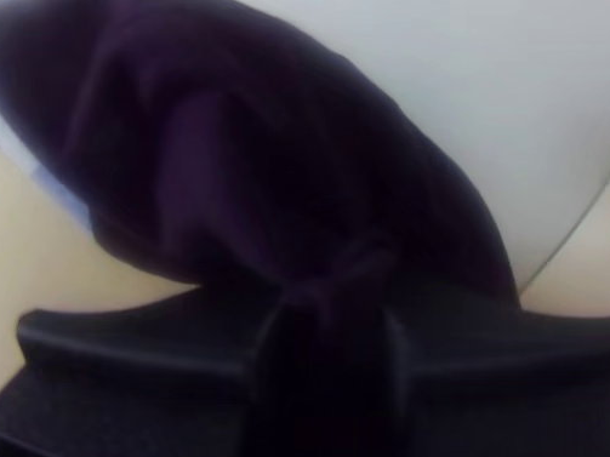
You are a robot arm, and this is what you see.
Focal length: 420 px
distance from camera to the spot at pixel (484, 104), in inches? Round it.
18 in
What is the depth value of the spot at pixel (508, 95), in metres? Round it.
0.45 m
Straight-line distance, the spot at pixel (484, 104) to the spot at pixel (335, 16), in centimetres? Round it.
22 cm
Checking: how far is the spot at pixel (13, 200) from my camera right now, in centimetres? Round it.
49 cm
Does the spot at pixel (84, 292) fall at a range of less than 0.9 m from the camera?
Yes
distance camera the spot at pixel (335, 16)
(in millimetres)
420 mm
